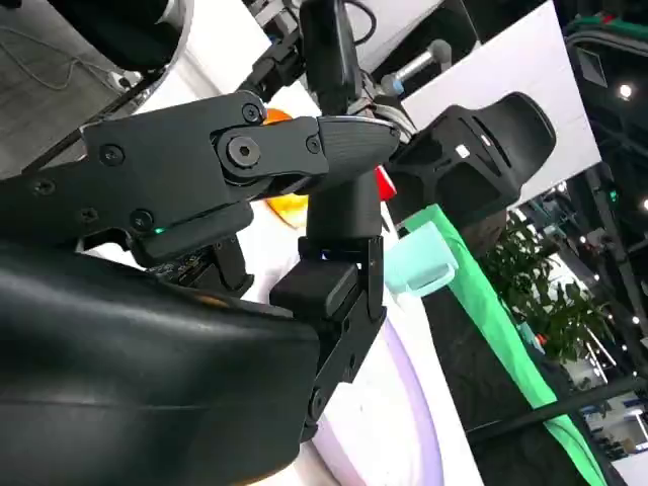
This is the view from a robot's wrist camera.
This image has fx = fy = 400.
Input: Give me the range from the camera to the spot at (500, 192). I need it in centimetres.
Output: 113.7 cm
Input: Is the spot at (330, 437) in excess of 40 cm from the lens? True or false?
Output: False
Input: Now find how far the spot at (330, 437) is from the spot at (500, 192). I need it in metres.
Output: 1.069 m
